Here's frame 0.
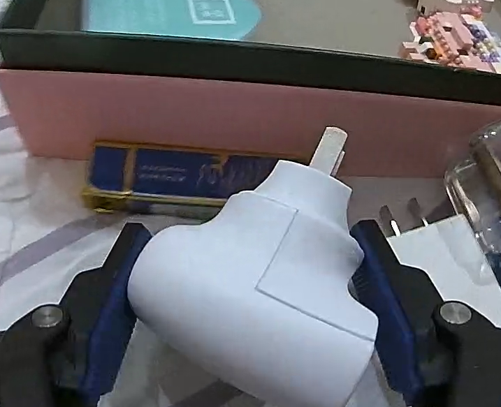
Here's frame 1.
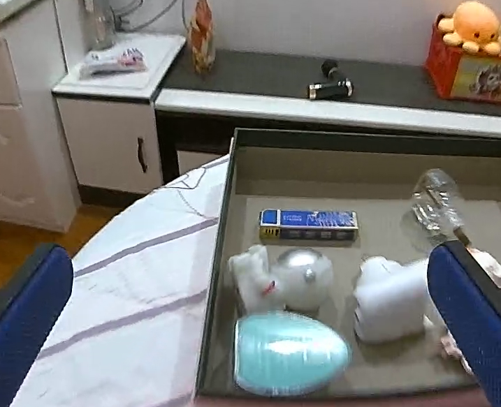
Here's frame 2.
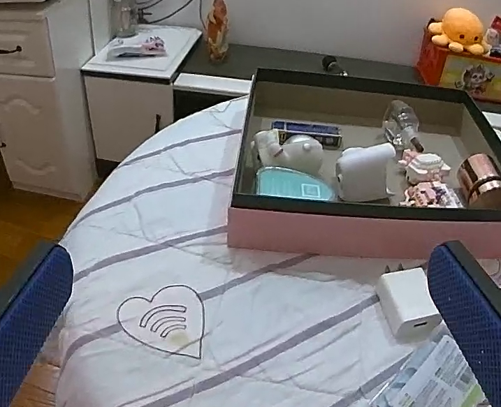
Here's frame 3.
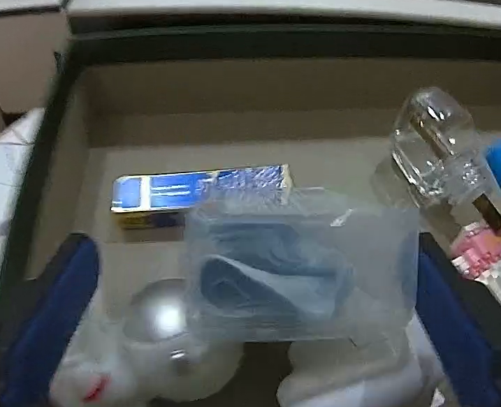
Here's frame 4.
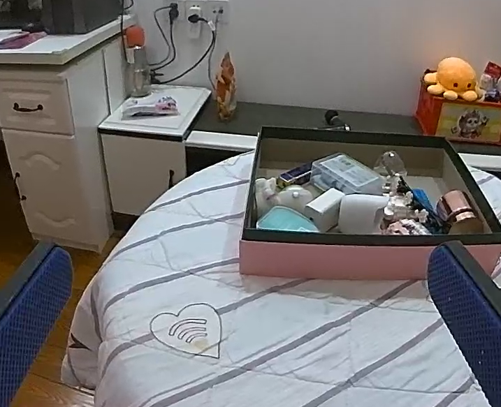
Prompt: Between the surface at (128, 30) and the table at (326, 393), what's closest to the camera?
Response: the table at (326, 393)

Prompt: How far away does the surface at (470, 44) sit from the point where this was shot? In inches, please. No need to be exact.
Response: about 54 in

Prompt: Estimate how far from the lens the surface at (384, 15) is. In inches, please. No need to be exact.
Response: about 54 in

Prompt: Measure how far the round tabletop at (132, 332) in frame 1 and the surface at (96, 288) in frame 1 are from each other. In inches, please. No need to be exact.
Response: about 2 in

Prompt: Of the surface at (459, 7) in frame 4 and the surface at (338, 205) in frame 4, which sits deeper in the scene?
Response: the surface at (459, 7) in frame 4

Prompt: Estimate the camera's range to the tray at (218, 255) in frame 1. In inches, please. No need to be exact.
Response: about 11 in

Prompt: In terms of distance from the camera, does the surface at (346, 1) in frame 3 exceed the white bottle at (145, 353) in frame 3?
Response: yes

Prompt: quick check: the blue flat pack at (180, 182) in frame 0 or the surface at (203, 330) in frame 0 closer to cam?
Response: the surface at (203, 330) in frame 0

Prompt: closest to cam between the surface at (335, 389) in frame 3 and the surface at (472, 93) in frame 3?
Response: the surface at (335, 389) in frame 3

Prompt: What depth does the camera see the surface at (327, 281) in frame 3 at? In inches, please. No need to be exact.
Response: about 5 in

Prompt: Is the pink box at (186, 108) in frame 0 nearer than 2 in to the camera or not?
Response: no

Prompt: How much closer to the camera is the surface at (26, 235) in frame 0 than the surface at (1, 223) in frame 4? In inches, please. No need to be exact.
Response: 56 in

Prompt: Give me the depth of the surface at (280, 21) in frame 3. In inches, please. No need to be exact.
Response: about 33 in

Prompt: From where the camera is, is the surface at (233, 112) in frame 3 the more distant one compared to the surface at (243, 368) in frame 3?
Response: yes

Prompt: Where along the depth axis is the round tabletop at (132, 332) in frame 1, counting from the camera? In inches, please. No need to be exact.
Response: about 11 in

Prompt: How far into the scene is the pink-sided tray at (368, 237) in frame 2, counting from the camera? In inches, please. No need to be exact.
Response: about 14 in

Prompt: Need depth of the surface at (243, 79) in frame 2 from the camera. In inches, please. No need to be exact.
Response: about 49 in

